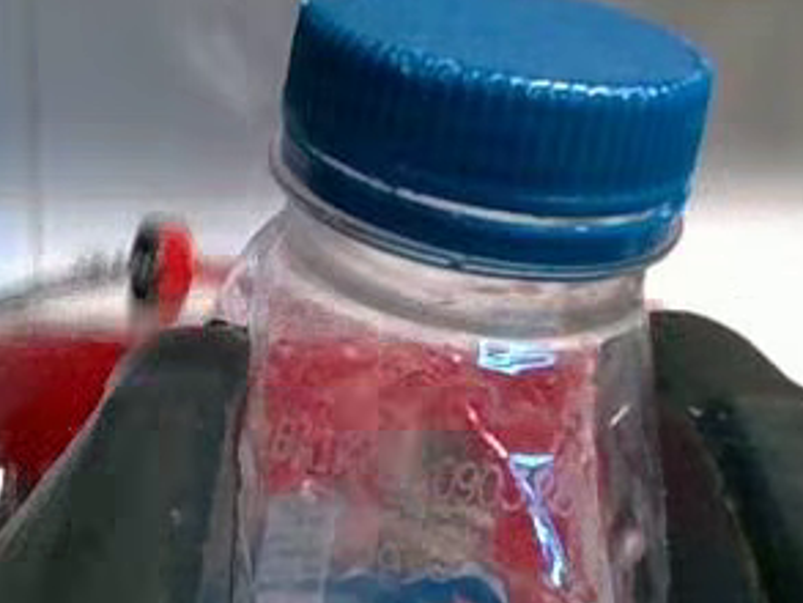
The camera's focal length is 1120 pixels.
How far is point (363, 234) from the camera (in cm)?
7.4
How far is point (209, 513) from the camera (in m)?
0.072
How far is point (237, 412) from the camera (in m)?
0.081
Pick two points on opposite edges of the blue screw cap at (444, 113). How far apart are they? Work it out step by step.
Physical size ≈ 2.8 cm
Edge pixels: (286, 82), (697, 164)
Size in pixels = √((697 - 286)² + (164 - 82)²) = 419 px
